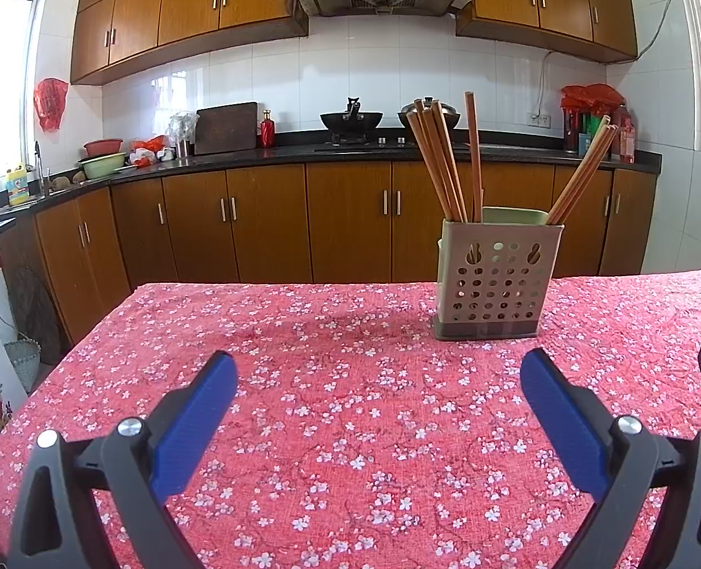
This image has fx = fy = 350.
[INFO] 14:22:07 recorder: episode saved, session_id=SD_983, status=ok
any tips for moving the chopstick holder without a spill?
Grip it by the sides and keep it upright so the sticks don't fall out.
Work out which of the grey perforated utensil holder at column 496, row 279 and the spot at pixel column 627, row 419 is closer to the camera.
the spot at pixel column 627, row 419
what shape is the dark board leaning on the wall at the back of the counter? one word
Rectangular
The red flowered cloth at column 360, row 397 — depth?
about 0.30 m
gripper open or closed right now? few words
Open, jaws wide apart
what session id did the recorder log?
The logged session id is SD_983.
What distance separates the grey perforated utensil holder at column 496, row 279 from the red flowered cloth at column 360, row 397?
about 0.18 m
